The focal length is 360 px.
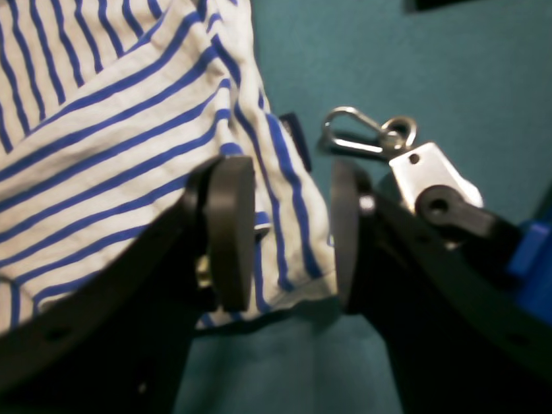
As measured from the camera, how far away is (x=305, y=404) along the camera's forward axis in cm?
17.8

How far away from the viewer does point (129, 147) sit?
0.680 feet

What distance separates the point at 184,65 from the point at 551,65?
0.17 meters

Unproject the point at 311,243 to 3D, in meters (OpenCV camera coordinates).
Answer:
(0.016, 0.017, 0.164)

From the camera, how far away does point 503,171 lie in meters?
0.15

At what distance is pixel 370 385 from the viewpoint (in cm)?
16.8

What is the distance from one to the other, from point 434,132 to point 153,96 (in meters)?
0.15

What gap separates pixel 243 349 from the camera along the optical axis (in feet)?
0.62

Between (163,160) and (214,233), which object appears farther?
(163,160)

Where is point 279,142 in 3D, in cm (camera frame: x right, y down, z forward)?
(0.2, -3.0, 16.7)

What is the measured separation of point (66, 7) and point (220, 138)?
15.3 centimetres

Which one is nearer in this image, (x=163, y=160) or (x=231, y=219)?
(x=231, y=219)

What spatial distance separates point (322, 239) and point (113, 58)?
0.17 m

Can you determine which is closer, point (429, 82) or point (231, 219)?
point (231, 219)

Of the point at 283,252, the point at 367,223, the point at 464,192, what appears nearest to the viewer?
the point at 367,223

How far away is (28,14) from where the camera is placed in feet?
0.82

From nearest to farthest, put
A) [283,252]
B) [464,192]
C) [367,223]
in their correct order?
1. [367,223]
2. [464,192]
3. [283,252]

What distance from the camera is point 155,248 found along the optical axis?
8.0 cm

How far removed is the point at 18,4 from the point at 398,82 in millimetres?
265

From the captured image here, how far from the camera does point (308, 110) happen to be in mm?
184

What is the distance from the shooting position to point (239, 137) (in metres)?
0.18

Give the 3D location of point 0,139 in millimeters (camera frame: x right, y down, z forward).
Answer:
(-189, -46, 252)

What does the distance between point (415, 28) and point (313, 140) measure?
7.1cm
